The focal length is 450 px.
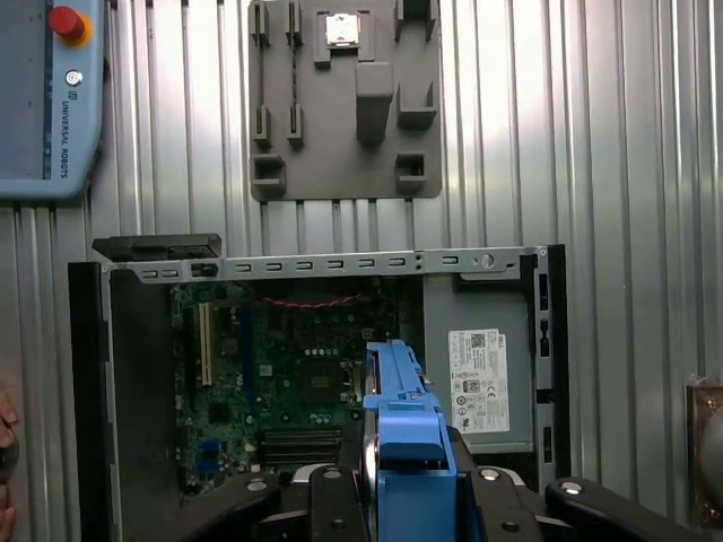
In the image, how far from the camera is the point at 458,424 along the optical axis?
1.098 ft

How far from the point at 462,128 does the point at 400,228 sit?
0.430 ft

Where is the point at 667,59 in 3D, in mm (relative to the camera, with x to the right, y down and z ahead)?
(339, -242, 491)

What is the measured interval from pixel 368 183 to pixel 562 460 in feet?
1.047

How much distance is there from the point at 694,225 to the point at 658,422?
22.4 cm

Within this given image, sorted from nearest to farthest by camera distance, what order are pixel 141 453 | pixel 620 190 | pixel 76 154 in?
pixel 141 453 < pixel 76 154 < pixel 620 190

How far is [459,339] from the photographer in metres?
0.334

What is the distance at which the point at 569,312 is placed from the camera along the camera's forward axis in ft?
1.617

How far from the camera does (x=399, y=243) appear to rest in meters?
0.493

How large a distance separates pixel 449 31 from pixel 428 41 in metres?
0.028

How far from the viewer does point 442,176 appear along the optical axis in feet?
1.607

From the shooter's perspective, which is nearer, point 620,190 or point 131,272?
point 131,272

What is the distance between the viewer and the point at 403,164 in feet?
1.532

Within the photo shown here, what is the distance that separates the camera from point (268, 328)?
0.476m

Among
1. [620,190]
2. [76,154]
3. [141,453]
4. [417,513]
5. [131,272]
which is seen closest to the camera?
[417,513]

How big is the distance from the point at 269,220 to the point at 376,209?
4.70 inches

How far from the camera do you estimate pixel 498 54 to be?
0.492 meters

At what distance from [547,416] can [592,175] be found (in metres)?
0.298

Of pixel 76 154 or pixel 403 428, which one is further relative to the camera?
pixel 76 154

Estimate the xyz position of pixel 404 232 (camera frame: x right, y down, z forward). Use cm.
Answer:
(4.8, -5.0, 49.3)

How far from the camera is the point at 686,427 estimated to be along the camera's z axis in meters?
0.494

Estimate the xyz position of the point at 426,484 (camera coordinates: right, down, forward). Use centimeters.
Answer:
(1.7, 5.4, 11.5)

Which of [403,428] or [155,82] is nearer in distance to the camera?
[403,428]
